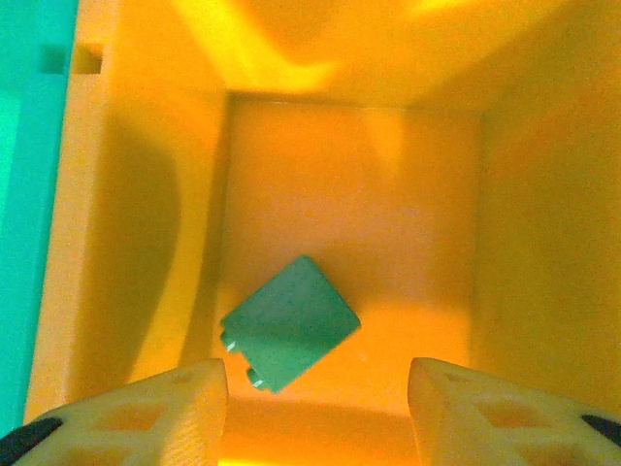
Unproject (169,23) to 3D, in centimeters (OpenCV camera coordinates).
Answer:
(-3.7, -5.5, 9.6)

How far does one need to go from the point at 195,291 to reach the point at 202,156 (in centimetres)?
4.6

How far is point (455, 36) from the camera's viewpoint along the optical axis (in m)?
0.10

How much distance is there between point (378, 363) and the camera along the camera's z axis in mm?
142

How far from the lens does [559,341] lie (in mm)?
92

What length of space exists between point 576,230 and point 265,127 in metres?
0.11

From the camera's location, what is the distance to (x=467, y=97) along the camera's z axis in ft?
0.43

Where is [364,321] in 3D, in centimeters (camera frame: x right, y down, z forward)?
(2.0, 3.2, 14.4)

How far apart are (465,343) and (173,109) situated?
12.6 cm

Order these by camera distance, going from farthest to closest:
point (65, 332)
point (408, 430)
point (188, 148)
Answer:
1. point (408, 430)
2. point (188, 148)
3. point (65, 332)

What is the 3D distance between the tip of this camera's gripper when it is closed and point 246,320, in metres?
0.05

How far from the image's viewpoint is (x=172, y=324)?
11.5 cm

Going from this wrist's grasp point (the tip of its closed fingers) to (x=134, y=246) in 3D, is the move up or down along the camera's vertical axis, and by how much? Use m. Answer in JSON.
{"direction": "up", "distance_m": 0.032}

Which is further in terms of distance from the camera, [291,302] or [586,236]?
[291,302]

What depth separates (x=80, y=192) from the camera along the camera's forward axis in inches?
3.04

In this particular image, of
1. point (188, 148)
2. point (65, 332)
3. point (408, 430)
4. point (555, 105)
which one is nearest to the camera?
point (65, 332)

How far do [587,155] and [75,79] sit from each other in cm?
11.3

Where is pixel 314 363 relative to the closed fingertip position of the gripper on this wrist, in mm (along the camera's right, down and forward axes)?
(0, 9, 37)

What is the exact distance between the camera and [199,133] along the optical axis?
0.406 ft

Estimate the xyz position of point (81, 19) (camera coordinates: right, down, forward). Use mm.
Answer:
(-49, -46, 79)

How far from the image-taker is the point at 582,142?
0.285 ft

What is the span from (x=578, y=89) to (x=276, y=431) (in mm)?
144

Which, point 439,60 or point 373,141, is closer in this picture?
point 439,60

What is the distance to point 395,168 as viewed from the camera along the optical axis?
0.480ft

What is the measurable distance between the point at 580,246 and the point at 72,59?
11.9cm

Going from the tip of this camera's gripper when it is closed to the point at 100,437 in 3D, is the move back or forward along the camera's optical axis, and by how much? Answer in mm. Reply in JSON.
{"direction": "back", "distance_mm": 35}
